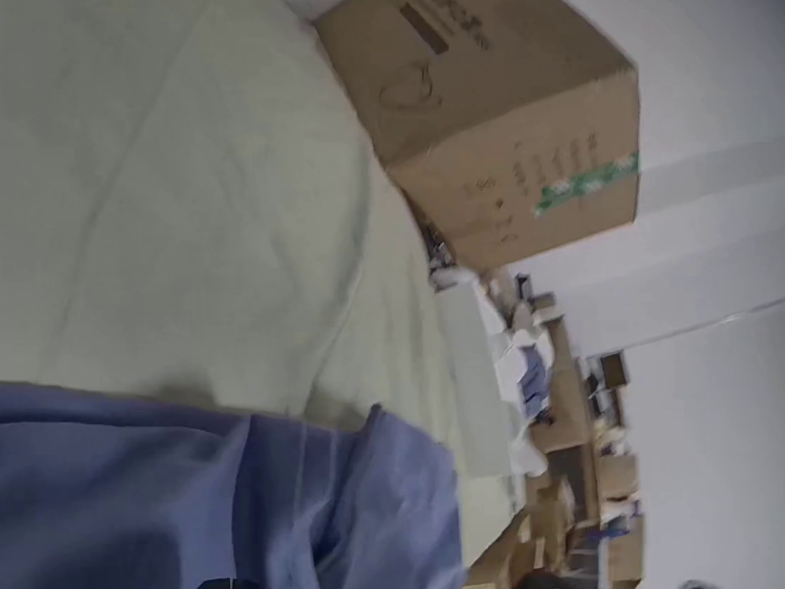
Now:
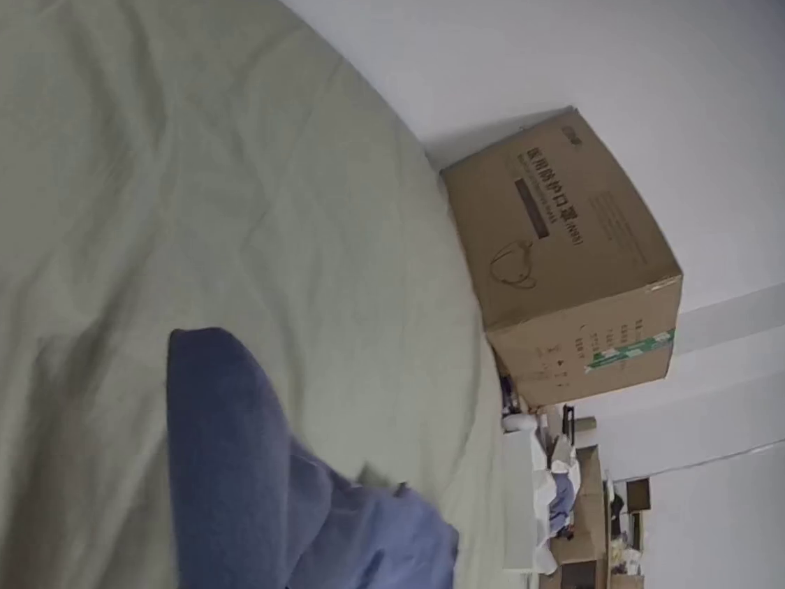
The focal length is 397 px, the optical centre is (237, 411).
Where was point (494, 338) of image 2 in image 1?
[400, 176]
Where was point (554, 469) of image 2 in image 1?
[518, 340]
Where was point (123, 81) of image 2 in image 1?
out of view
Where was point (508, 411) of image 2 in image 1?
[437, 264]
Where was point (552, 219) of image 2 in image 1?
[451, 33]
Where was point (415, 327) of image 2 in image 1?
[197, 104]
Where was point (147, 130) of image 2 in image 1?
out of view
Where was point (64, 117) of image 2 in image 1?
out of view
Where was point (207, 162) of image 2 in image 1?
out of view
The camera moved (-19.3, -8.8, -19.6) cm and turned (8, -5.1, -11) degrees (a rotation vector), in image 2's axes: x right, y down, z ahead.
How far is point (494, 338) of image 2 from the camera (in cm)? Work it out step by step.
In image 1: (400, 176)
Lens distortion: too large to triangulate
Depth by eye ≈ 77.1 cm
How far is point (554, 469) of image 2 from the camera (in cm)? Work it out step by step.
In image 1: (518, 340)
Lens distortion: too large to triangulate
Depth by eye ≈ 92.5 cm
